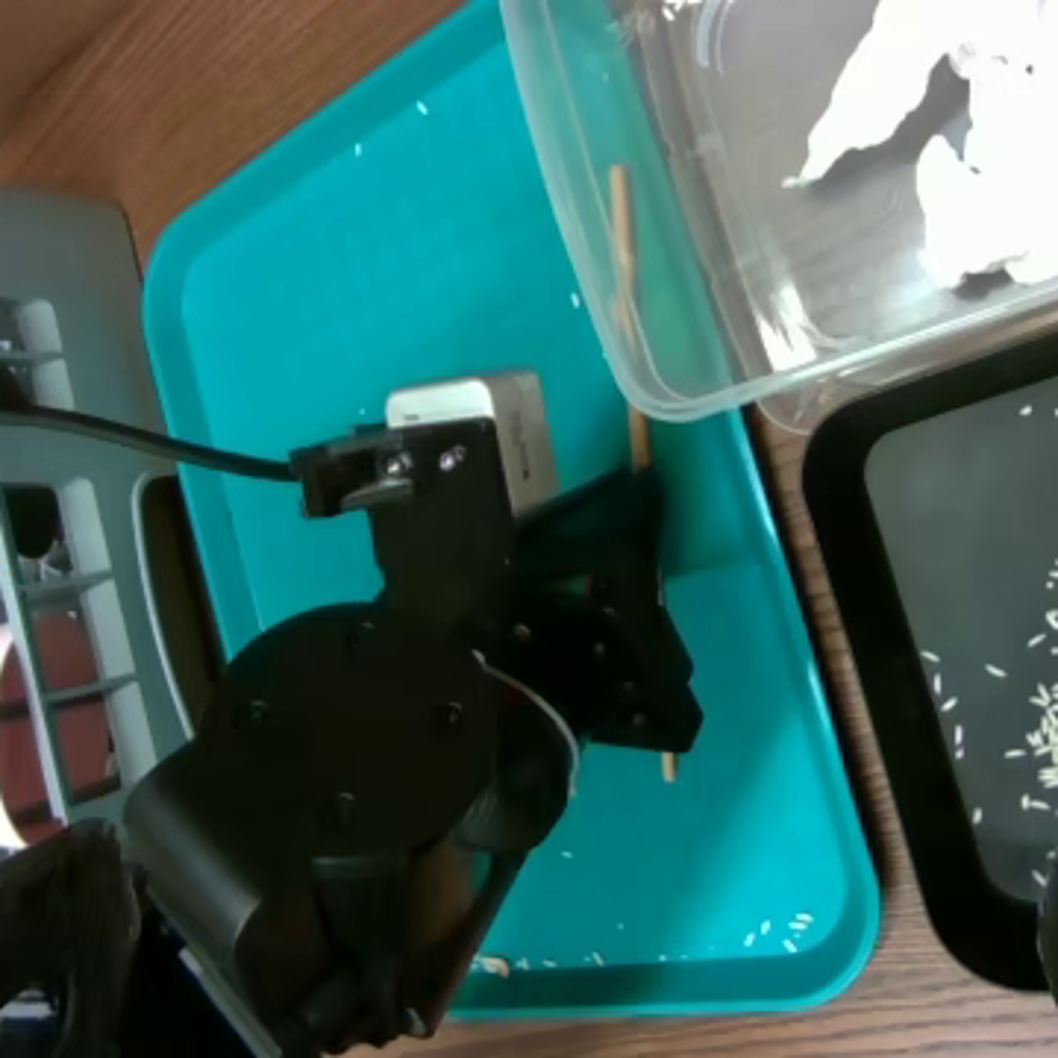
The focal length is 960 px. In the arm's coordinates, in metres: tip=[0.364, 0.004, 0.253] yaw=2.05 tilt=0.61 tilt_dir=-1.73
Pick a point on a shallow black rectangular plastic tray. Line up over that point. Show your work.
Shallow black rectangular plastic tray: pixel (947, 504)
Where the gripper would land: (964, 573)
Gap right in the picture ≈ -0.006 m
Gap up in the picture ≈ 0.023 m
Picture right, in the arm's axes = (cos(yaw), sin(yaw)) = (cos(2.05), sin(2.05)) = (-0.461, 0.887)
Picture up, in the arm's axes = (-sin(yaw), cos(yaw)) = (-0.887, -0.461)
Move = gap right * picture right + gap up * picture up = -0.006 * (-0.461, 0.887) + 0.023 * (-0.887, -0.461) = (-0.018, -0.016) m
Goal = tip + move = (0.364, 0.004) + (-0.018, -0.016) = (0.346, -0.012) m
Distance to move = sqrt((-0.018)^2 + (-0.016)^2) = 0.024 m
Already lined up (within 0.02 m)? 0.024 >= 0.02, so no
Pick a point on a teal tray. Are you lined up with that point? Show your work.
Teal tray: pixel (360, 277)
Where the gripper would land: (964, 573)
Gap right in the picture ≈ -0.269 m
Gap up in the picture ≈ 0.120 m
Picture right, in the arm's axes = (cos(yaw), sin(yaw)) = (cos(2.05), sin(2.05)) = (-0.461, 0.887)
Picture up, in the arm's axes = (-sin(yaw), cos(yaw)) = (-0.887, -0.461)
Move = gap right * picture right + gap up * picture up = -0.269 * (-0.461, 0.887) + 0.120 * (-0.887, -0.461) = (0.018, -0.294) m
Goal = tip + move = (0.364, 0.004) + (0.018, -0.294) = (0.382, -0.290) m
Distance to move = sqrt(0.018^2 + (-0.294)^2) = 0.295 m
Lined up (within 0.02 m)? 0.295 >= 0.02, so no
